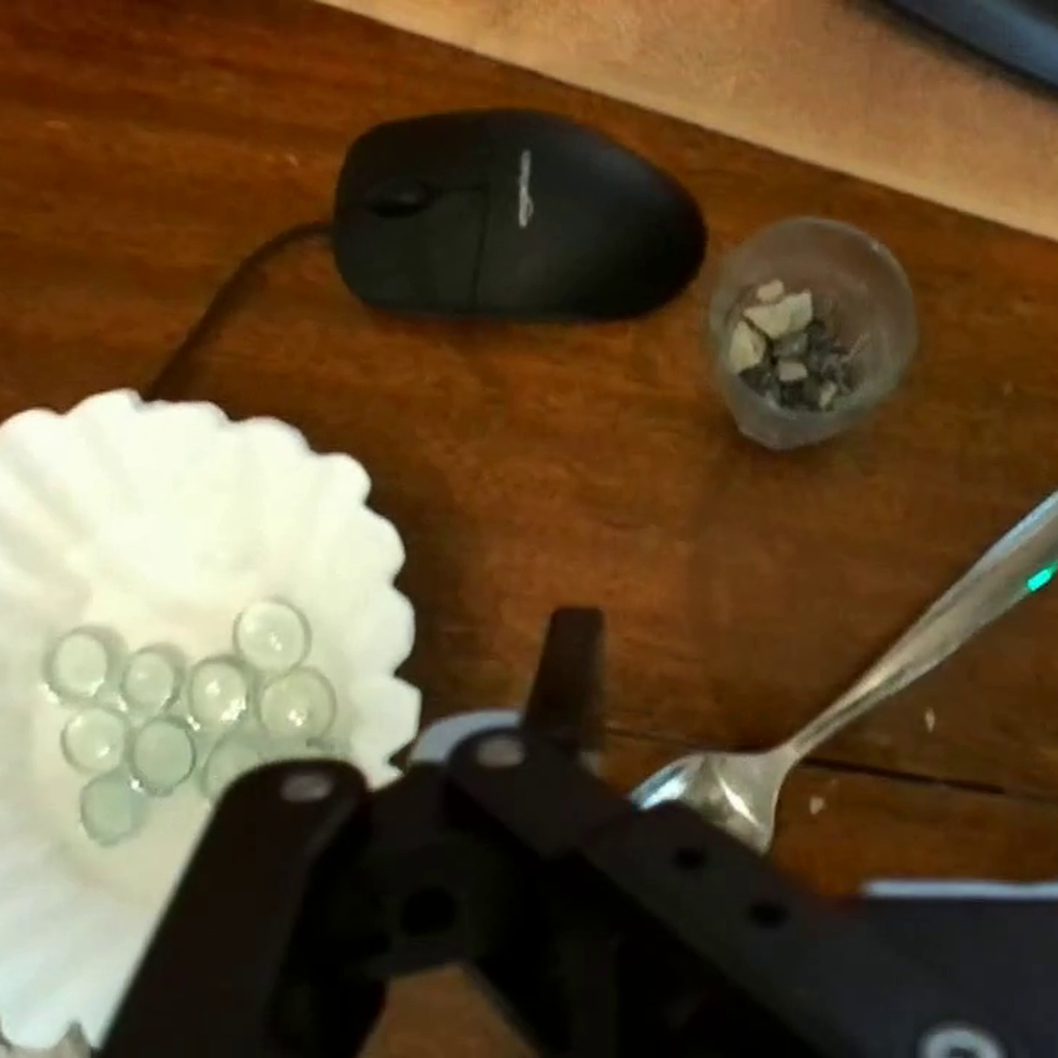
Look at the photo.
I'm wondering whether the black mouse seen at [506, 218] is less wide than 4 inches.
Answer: yep
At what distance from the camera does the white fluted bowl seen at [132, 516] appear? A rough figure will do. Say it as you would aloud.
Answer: eleven inches
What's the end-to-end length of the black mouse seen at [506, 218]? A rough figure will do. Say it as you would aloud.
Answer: four inches
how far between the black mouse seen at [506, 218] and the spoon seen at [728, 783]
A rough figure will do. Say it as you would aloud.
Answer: six inches
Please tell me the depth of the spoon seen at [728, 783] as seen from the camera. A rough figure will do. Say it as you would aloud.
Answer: eleven inches
